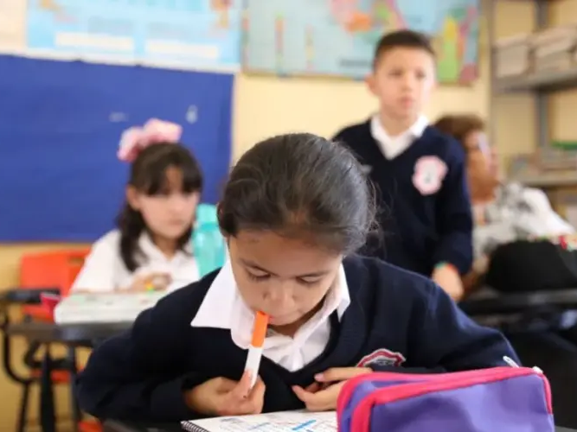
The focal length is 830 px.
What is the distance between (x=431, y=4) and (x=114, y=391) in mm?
2761

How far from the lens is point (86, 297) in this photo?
5.28 feet

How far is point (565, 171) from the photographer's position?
325 cm

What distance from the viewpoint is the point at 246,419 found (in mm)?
885

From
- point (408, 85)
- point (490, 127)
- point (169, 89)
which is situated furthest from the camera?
point (490, 127)

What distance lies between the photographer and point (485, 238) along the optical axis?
2556 mm

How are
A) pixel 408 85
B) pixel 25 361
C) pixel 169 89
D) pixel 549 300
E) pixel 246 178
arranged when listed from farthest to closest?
1. pixel 169 89
2. pixel 25 361
3. pixel 408 85
4. pixel 549 300
5. pixel 246 178

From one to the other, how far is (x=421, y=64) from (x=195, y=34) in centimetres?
116

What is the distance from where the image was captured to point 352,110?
11.1ft

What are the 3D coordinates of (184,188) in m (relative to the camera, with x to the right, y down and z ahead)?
(-0.28, -0.07, 2.26)

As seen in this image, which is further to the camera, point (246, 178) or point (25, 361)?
point (25, 361)

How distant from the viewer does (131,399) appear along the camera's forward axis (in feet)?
3.35

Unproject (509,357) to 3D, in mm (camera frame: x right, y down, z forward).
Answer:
(279, 178, 1031)

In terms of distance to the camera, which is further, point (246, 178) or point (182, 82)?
point (182, 82)

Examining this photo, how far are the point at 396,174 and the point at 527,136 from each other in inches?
69.6

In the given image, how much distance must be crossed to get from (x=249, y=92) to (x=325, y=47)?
360 millimetres

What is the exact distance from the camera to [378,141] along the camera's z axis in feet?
7.22

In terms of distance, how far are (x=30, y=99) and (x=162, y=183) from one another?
2.83 feet

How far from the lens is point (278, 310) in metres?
0.96

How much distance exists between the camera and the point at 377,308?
107 cm

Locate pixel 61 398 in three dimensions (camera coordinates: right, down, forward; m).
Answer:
(-0.81, 0.65, 2.99)

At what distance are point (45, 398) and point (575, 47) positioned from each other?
2367 mm

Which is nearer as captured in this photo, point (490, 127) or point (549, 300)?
point (549, 300)
